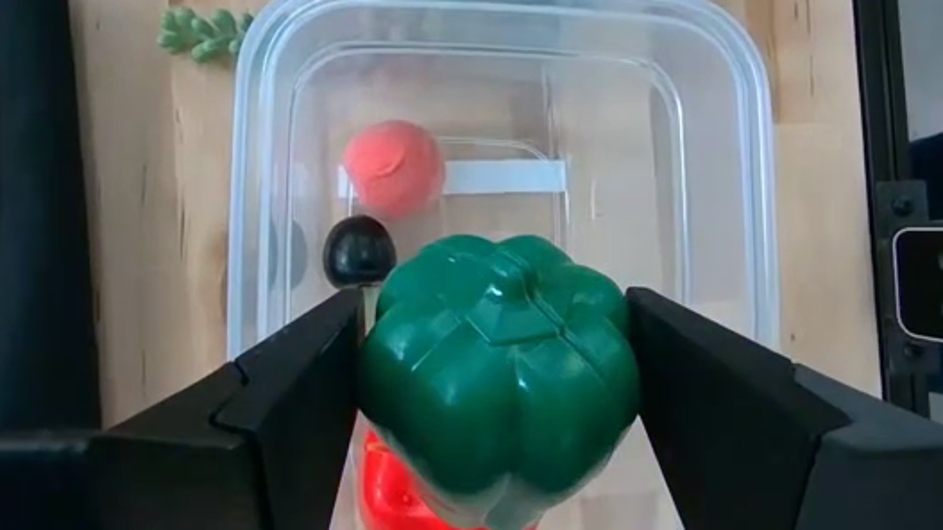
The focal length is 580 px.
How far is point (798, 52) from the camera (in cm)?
24.1
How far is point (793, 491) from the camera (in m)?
0.062
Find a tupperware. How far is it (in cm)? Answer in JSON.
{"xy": [584, 86], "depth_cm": 22.7}
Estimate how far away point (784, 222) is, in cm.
23.7
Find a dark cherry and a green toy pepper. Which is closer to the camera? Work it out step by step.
Dark cherry: at (358, 246), depth: about 18.8 cm
Green toy pepper: at (501, 367), depth: about 8.4 cm
Comparison: 8.4 < 18.8
Closer to the camera: green toy pepper
